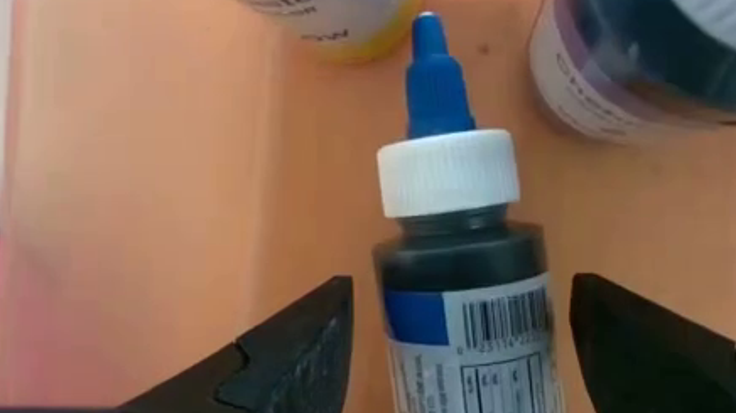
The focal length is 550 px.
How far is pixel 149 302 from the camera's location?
0.474ft

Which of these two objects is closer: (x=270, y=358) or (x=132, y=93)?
(x=270, y=358)

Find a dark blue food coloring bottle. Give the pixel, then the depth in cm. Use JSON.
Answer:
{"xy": [463, 334], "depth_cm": 9.0}

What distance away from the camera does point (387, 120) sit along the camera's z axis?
12.8 cm

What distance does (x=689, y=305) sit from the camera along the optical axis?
0.12 metres

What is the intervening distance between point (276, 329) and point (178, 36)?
91 millimetres

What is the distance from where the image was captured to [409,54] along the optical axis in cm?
12.6

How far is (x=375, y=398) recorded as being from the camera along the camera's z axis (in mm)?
133

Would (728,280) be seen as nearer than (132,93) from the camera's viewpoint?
Yes

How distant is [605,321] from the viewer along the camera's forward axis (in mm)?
88

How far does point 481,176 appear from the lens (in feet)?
0.30

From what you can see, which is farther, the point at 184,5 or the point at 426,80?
the point at 184,5

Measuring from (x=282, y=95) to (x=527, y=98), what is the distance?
0.06 m

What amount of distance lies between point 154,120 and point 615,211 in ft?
0.37

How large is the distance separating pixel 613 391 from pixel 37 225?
0.476 ft

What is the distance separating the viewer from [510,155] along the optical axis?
0.318 ft

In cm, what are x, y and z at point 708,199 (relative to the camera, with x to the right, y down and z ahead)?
(7.4, -0.1, 11.4)

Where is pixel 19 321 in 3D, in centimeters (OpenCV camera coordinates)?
(-8.9, 2.9, 14.4)
